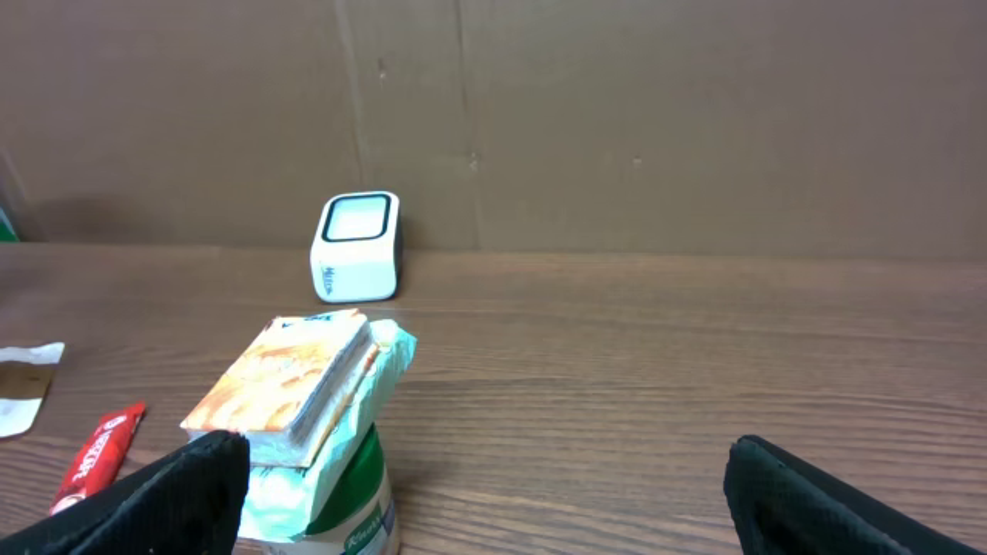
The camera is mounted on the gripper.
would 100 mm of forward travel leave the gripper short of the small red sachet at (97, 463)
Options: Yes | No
Yes
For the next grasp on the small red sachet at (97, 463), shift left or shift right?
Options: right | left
left
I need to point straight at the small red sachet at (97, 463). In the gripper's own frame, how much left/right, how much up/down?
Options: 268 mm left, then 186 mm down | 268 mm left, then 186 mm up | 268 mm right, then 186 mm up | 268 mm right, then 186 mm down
268 mm left, then 186 mm down
